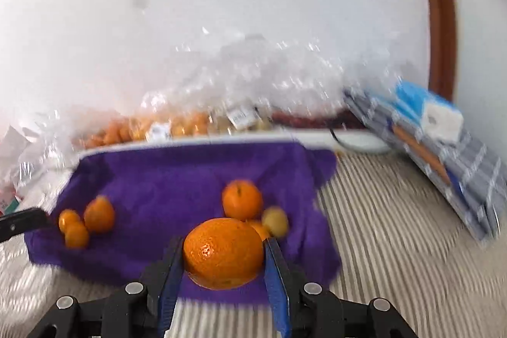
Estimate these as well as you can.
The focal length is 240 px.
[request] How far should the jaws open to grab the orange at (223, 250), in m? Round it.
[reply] 0.04m.
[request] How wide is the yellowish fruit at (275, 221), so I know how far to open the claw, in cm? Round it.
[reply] 3cm.
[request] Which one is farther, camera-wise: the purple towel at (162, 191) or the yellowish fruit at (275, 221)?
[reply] The purple towel.
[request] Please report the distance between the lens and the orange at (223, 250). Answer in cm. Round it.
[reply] 10cm.
